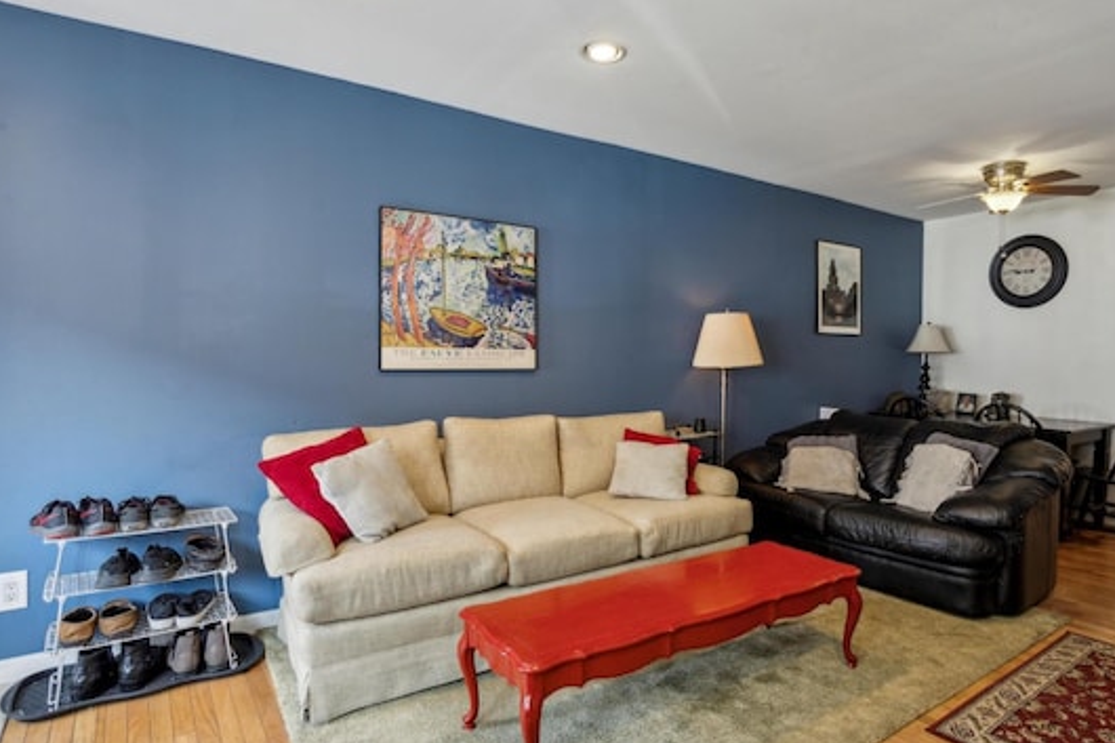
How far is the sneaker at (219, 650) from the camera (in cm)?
261.3
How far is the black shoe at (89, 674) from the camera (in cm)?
239.3
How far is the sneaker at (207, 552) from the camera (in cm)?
265.8
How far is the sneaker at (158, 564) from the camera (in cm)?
251.6
